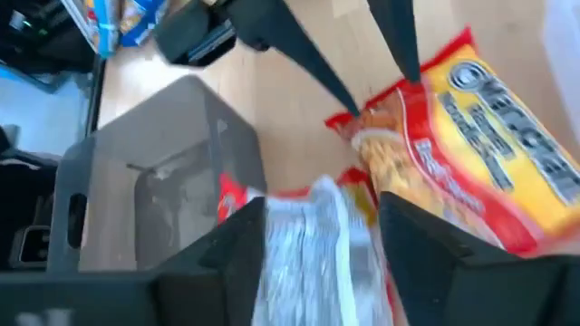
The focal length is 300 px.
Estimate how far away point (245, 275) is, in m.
0.076
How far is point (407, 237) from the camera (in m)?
0.082
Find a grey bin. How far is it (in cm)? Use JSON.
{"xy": [138, 189], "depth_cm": 34.9}
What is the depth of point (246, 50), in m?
0.331
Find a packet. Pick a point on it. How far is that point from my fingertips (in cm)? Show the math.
Where the fingertips would meet: pixel (319, 215), depth: about 10.9 cm
Packet: pixel (451, 141), depth: about 17.9 cm
Ahead = object depth - fingertip depth = 17.9 - 10.9 = 7.0 cm
Right of the fingertips: about 8.7 cm
Down from the fingertips: about -3.2 cm
Straight-line distance = sqrt(ahead^2 + right^2 + down^2) = sqrt(7.0^2 + 8.7^2 + (-3.2)^2) = 11.6 cm
